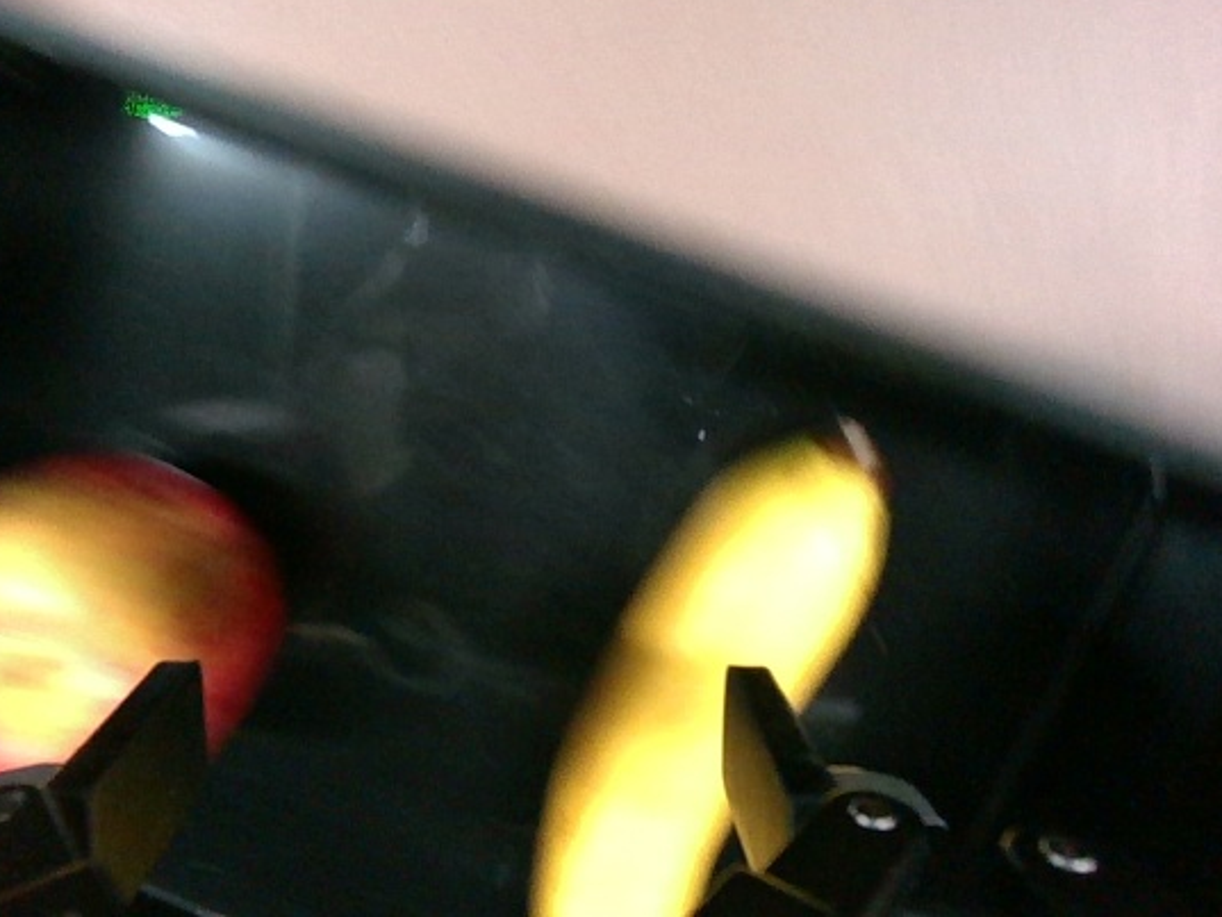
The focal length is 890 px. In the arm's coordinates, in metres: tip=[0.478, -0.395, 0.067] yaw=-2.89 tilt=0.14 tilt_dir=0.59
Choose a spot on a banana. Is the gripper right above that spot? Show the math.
Banana: at (742, 620)
Where the gripper would land: (515, 581)
Error right in the image ~ 0.054 m
Error up in the image ~ 0.009 m, ignoring height (the point only appears below the landing spot because of the viewpoint)
Image right, in the arm's axes = (cos(yaw), sin(yaw)) = (cos(-2.89), sin(-2.89)) = (-0.969, -0.249)
Image up, in the arm's axes = (-sin(yaw), cos(yaw)) = (0.249, -0.969)
Move = error right * image right + error up * image up = 0.054 * (-0.969, -0.249) + 0.009 * (0.249, -0.969) = (-0.050, -0.022) m
Goal = tip + move = (0.478, -0.395) + (-0.050, -0.022) = (0.428, -0.417) m
Length of the move = sqrt((-0.050)**2 + (-0.022)**2) = 0.055 m
Lined up (within 0.02 m)? 0.055 >= 0.02, so no
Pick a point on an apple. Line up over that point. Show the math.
Apple: at (69, 620)
Where the gripper would land: (515, 581)
Error right in the image ~ -0.081 m
Error up in the image ~ 0.015 m, ignoring height (the point only appears below the landing spot because of the viewpoint)
Image right, in the arm's axes = (cos(yaw), sin(yaw)) = (cos(-2.89), sin(-2.89)) = (-0.969, -0.249)
Image up, in the arm's axes = (-sin(yaw), cos(yaw)) = (0.249, -0.969)
Move = error right * image right + error up * image up = -0.081 * (-0.969, -0.249) + 0.015 * (0.249, -0.969) = (0.082, 0.006) m
Goal = tip + move = (0.478, -0.395) + (0.082, 0.006) = (0.560, -0.389) m
Length of the move = sqrt(0.082**2 + 0.006**2) = 0.082 m
Lined up before the move (within 0.02 m)? 0.082 >= 0.02, so no
